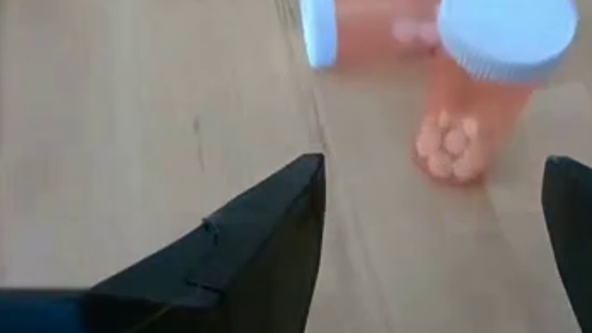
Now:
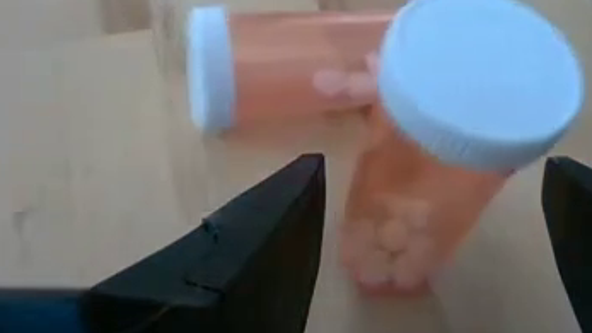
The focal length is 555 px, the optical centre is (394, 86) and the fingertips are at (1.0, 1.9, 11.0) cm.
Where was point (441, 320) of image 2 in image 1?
[490, 205]
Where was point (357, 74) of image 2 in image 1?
[425, 23]
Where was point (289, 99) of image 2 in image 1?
[377, 44]
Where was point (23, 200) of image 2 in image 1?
[193, 117]
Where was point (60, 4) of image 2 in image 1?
out of view
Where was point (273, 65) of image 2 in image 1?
[365, 18]
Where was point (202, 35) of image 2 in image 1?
out of view
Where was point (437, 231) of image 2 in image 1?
[485, 136]
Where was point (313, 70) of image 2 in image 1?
[392, 22]
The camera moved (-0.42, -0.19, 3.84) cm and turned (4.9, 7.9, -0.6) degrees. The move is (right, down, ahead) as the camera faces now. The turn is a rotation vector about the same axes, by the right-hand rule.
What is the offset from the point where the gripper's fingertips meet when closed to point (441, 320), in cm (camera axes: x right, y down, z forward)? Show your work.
Same point in image 1: (490, 205)
Lens distortion: small
With the camera's turn undone = (490, 205) rotated by (-4.9, -7.9, 0.6) degrees = (412, 254)
Parallax in y = 254 - 320 = -66 px
Pixels from centre = 254 - 86 = 168 px
Depth = (focal length * move down - pixels from centre * move ahead) / parallax = (555 * (-0.19) - 168 * 3.84) / (-66) = (-105.45 - 645.12) / (-66) = -750.57 / (-66) = 11.4 cm
Right of the camera = (x - centre x) * depth / focal length = (441 - 394) * 11.4 / 555 = 1.0 cm
Down from the camera = (y - centre y) * depth / focal length = (320 - 86) * 11.4 / 555 = 4.8 cm
Offset = (right, down, depth) - fingertips = (1.0, 4.8, 11.4) - (1.0, 1.9, 11.0) = (0.0, 2.9, 0.4) cm
Would closing now pinch that exact spot? no
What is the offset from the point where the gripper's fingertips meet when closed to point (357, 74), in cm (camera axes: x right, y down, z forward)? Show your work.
Same point in image 1: (425, 23)
Lens distortion: small
With the camera's turn undone = (425, 23) rotated by (-4.9, -7.9, 0.6) degrees = (349, 71)
Parallax in x = 349 - 357 = -8 px, too small to triangulate
Depth by eye ≈ 13.1 cm
Right of the camera = (x - centre x) * depth / focal length = (357 - 394) * 13.1 / 555 = -0.9 cm
Down from the camera = (y - centre y) * depth / focal length = (74 - 86) * 13.1 / 555 = -0.3 cm
Offset = (right, down, depth) - fingertips = (-0.9, -0.3, 13.1) - (1.0, 1.9, 11.0) = (-1.9, -2.2, 2.1) cm
Would closing now pinch that exact spot? no
